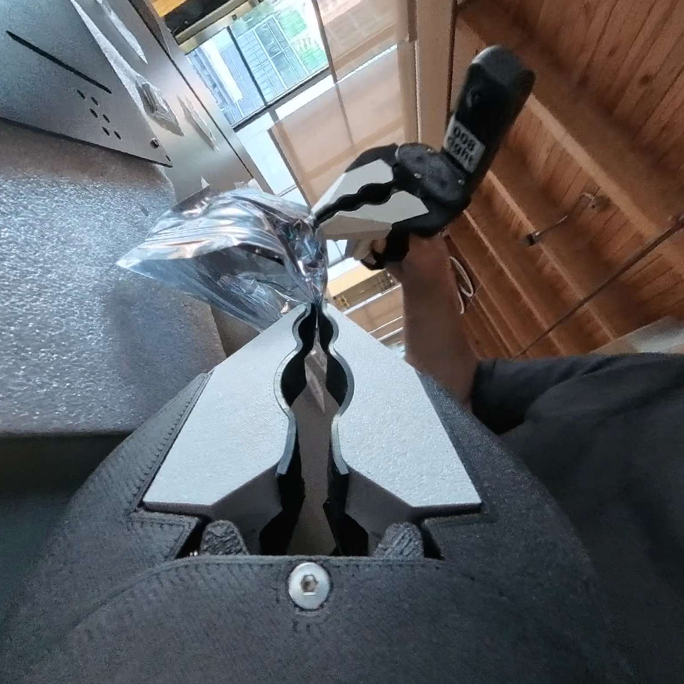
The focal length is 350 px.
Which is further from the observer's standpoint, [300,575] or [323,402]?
[323,402]

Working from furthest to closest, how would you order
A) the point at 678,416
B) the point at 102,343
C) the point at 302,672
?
the point at 678,416 → the point at 102,343 → the point at 302,672

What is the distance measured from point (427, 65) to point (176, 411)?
4893 mm

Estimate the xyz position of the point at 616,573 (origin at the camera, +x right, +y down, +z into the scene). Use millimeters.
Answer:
(147, 125, 203)

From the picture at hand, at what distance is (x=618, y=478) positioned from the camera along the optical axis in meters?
0.246

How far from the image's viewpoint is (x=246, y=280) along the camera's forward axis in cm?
12.3

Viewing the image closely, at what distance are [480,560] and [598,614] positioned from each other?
16mm

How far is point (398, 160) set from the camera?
29.6 cm

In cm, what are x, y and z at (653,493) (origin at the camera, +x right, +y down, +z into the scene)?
(18.5, 9.1, 22.7)

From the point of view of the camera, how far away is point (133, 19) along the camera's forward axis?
14.17 inches

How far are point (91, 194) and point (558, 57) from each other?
4.143 meters

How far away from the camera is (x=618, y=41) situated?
2.538 metres

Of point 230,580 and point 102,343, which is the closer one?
point 230,580

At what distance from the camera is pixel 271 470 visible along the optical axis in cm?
7.0

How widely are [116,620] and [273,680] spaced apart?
2.2cm

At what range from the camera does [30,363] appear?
78mm

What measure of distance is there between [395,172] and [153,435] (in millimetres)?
290

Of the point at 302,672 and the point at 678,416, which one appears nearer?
the point at 302,672

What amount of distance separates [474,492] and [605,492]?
238mm

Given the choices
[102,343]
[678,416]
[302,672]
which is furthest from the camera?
[678,416]

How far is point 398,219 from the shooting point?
0.878ft

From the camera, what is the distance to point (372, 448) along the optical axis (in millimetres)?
76

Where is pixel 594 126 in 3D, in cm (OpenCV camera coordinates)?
(193.8, -166.9, 287.9)
